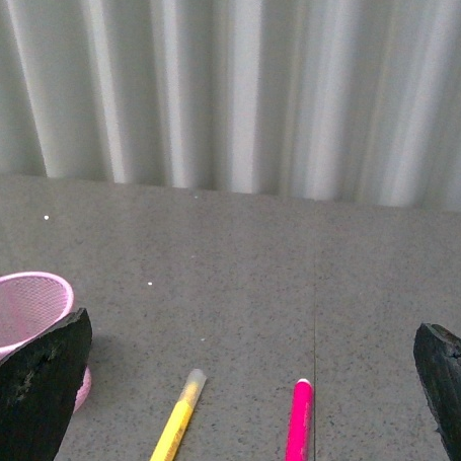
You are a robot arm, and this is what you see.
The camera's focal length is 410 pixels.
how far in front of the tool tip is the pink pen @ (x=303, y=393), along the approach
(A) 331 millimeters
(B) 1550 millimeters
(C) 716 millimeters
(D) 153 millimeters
D

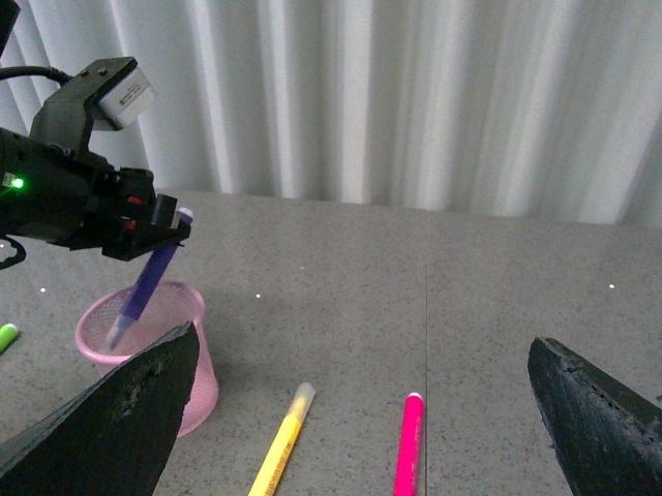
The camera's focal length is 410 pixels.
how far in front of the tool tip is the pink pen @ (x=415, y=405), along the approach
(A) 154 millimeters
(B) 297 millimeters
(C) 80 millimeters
A

